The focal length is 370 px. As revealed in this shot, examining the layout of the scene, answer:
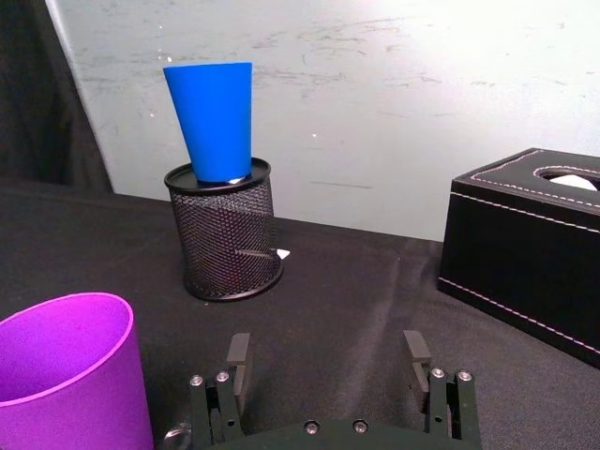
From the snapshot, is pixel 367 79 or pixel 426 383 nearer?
pixel 426 383

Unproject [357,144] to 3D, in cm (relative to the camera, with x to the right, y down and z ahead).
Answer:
(10.3, -14.4, 65.5)

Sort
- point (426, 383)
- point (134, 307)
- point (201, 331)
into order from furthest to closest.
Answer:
point (134, 307) > point (201, 331) > point (426, 383)

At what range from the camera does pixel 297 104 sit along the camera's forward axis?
0.675m

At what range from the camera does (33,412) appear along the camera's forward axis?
0.111m

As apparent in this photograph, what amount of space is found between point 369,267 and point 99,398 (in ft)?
0.830

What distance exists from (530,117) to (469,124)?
0.261ft

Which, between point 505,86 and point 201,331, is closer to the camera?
point 201,331

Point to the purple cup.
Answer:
(67, 373)

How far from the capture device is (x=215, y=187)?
0.856 feet

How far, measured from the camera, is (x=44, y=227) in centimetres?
46.4

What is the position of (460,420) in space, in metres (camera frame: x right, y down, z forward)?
(0.054, 0.065, 0.122)

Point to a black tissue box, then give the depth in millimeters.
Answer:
(530, 245), 230 millimeters

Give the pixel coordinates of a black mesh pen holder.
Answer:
[224,231]

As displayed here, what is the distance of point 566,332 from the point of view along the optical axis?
23.1 cm

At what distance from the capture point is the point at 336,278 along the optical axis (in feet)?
1.070

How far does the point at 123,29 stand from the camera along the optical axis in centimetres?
78.8

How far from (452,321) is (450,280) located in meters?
0.036

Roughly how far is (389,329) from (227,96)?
198mm

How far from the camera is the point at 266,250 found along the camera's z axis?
1.010ft

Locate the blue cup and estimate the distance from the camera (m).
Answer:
(215, 119), 0.255 m
